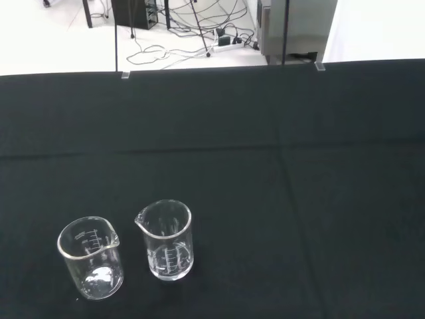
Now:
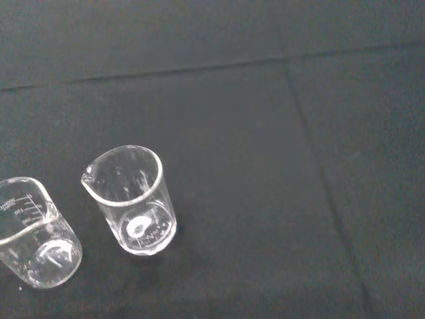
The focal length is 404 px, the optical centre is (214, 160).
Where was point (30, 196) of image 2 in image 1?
[95, 230]
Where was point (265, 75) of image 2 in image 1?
[263, 156]
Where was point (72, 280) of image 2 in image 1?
[115, 295]
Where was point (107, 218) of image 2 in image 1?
[148, 249]
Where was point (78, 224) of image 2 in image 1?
[123, 255]
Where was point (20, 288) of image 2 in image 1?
[77, 299]
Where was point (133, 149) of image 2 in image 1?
[172, 202]
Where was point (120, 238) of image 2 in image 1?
[154, 265]
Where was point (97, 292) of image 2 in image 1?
[135, 304]
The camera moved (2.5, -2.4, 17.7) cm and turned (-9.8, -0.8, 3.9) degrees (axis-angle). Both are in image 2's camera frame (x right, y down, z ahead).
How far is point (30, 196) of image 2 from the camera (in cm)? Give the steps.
Match in image 1: (95, 230)
Lens distortion: small
Without the rotation = (95, 230) rotated by (9.8, 0.8, -3.9) degrees = (106, 168)
Shift in x = 106 − 30 = 76 px
Pixels from centre = 106 − 214 = -108 px
Depth = (focal length × move right − pixels from centre × move ahead) / shift = (404 × 2.5 − (-108) × 17.7) / 76 = (1010 − (-1911.6)) / 76 = 2921.6 / 76 = 38.4 cm
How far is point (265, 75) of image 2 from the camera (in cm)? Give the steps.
Match in image 1: (263, 156)
Lens distortion: small
Without the rotation = (263, 156) rotated by (9.8, 0.8, -3.9) degrees = (267, 82)
Shift in y = 82 − 75 = 7 px, too small to triangulate
Depth ≈ 58.2 cm
